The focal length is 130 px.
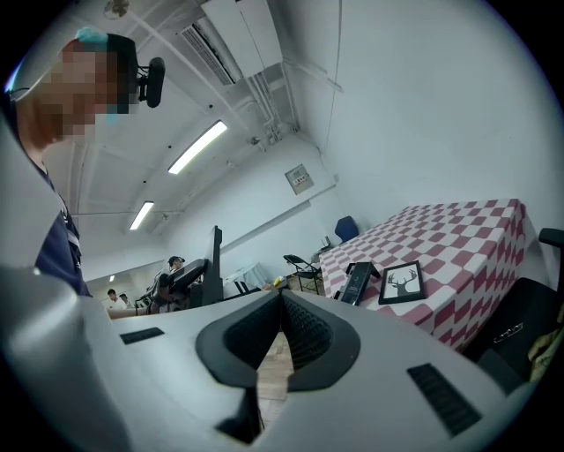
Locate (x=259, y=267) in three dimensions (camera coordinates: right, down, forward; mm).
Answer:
(-478, 912, 2818)

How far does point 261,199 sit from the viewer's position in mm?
3036

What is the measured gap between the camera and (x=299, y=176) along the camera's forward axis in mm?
2824

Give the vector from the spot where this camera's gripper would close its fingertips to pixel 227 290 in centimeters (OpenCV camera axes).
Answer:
(-132.4, 157.6, 288.1)

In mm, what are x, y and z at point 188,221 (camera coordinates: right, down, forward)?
(-2817, -126, 3548)

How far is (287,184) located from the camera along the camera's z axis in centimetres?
288.8

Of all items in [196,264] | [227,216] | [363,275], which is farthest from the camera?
[227,216]

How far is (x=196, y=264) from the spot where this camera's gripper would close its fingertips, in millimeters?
204

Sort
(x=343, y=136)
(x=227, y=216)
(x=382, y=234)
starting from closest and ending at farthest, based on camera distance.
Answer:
(x=382, y=234) < (x=343, y=136) < (x=227, y=216)

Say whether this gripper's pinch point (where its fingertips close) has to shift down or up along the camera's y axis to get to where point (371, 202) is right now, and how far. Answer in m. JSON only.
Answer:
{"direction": "up", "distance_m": 0.385}

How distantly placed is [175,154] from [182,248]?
292.8cm

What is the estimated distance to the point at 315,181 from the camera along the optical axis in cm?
275.3

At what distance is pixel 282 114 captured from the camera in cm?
216.5

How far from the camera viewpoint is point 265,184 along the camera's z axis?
299.5cm

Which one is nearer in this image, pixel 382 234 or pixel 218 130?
pixel 382 234

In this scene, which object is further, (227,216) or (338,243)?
(227,216)

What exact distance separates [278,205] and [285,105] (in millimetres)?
2032

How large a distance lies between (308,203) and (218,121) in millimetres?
2233

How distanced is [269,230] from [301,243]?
2.629 feet

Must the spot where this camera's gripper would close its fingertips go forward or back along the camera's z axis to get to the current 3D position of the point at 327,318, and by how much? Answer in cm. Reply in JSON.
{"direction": "back", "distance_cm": 3.7}

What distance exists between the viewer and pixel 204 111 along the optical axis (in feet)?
4.898

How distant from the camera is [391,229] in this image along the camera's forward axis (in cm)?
80.3

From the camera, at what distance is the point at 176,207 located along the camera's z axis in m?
3.276

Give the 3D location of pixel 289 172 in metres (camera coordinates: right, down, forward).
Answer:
(0.181, -1.182, 2.866)

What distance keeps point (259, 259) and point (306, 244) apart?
3.871ft

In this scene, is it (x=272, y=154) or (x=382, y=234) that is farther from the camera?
(x=272, y=154)

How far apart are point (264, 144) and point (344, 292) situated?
3.281 m
